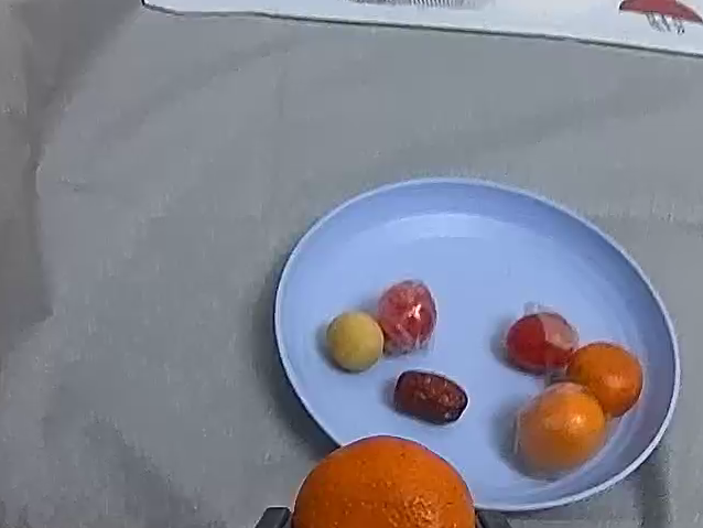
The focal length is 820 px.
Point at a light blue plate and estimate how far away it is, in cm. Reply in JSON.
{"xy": [496, 254], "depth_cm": 43.6}
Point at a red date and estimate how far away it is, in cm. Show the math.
Pixel: (428, 397)
Opposite edges: (394, 384), (464, 409)
Span in the image = √((464 − 394)² + (409 − 384)²) = 74 px
Real span ≈ 3.3 cm
Distance = focal length × real span / span in the image = 820 × 3.3 / 74 = 36.6 cm
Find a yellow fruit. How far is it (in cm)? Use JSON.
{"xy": [355, 337], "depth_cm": 37.3}
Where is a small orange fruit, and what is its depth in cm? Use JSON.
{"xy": [386, 517], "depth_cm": 13.1}
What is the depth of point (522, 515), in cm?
34.5
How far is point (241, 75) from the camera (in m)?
0.51
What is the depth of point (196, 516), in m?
0.32
